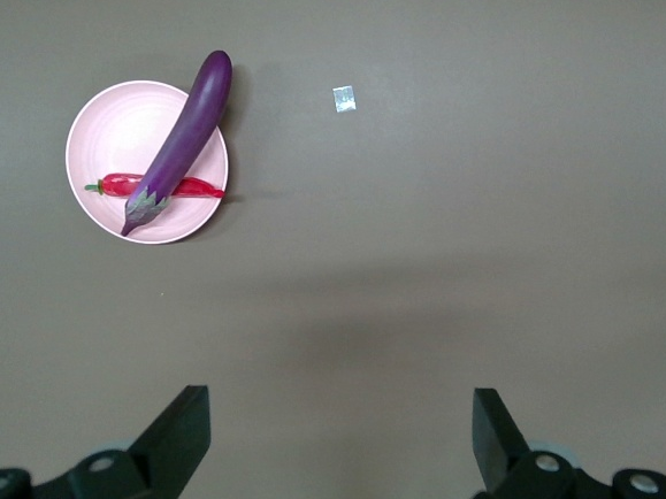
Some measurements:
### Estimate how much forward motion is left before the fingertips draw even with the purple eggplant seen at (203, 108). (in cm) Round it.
35

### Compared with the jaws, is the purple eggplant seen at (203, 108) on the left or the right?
left

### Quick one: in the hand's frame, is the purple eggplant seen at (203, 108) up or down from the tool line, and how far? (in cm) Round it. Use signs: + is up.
17

